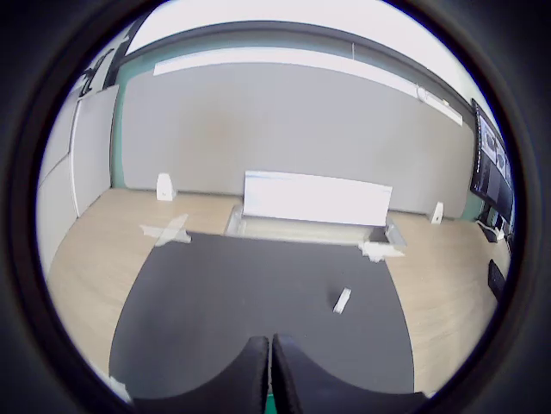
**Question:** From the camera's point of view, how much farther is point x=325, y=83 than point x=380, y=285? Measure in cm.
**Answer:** 5.5 cm

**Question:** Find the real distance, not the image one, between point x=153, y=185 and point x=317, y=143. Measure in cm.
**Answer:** 37.4 cm

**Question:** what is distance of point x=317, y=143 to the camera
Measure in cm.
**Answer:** 44.5 cm

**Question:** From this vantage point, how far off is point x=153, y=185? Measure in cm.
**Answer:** 49.5 cm

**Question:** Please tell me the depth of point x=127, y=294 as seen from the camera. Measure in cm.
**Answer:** 25.3 cm

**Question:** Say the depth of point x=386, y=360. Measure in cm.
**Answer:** 20.3 cm

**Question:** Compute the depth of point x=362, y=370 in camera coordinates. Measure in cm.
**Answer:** 19.6 cm

